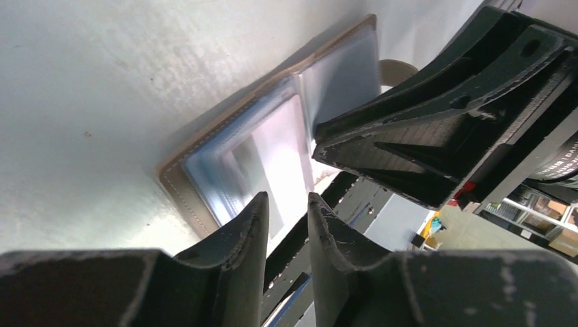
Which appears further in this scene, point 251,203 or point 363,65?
point 363,65

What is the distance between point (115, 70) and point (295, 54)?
8.8cm

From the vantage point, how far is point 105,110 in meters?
0.100

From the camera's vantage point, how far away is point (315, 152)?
0.177 metres

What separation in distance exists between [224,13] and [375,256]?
0.105 metres

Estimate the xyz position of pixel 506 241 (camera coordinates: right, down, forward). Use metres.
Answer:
(2.818, 1.002, 3.779)

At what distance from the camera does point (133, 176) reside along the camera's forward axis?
118 millimetres

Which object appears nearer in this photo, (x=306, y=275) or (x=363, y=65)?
(x=363, y=65)

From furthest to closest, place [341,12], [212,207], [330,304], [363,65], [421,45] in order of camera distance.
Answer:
[421,45], [363,65], [341,12], [212,207], [330,304]

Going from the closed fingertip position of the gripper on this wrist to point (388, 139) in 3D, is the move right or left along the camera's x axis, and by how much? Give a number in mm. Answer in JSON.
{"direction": "right", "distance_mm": 57}

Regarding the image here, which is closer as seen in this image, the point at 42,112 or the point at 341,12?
the point at 42,112

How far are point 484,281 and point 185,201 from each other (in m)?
0.133

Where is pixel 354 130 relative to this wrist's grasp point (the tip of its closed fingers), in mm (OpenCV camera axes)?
(38, -37, 18)

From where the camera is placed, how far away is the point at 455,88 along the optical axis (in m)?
0.149

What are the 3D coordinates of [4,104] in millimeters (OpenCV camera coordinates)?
(-80, -17, 81)

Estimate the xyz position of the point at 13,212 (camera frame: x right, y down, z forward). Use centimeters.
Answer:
(-8.9, 1.6, 9.4)

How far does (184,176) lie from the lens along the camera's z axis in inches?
5.28

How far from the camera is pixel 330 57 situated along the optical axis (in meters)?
0.170

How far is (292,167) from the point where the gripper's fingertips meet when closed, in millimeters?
36

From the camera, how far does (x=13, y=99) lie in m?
0.082

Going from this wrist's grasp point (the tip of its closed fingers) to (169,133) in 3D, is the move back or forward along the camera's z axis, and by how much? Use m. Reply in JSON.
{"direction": "back", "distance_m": 0.028}

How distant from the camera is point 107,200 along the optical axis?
0.114m

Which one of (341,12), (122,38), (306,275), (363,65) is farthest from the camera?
(306,275)

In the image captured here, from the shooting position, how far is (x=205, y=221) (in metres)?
0.155

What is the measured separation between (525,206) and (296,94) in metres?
4.278

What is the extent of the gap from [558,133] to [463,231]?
474.6 cm

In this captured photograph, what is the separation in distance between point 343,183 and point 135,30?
0.723ft
